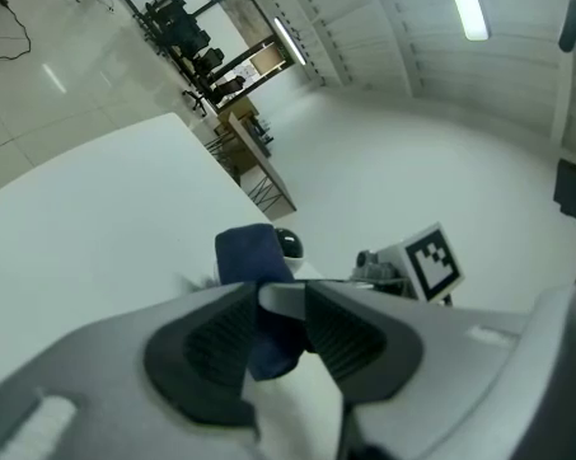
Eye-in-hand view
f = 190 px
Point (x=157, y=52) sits 2.209 m from the camera.
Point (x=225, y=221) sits 0.354 m from the camera.
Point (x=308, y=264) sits 0.801 m from the camera.
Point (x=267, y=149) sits 2.854 m from the camera.
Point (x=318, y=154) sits 2.157 m from the camera.
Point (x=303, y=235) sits 1.566 m from the camera.
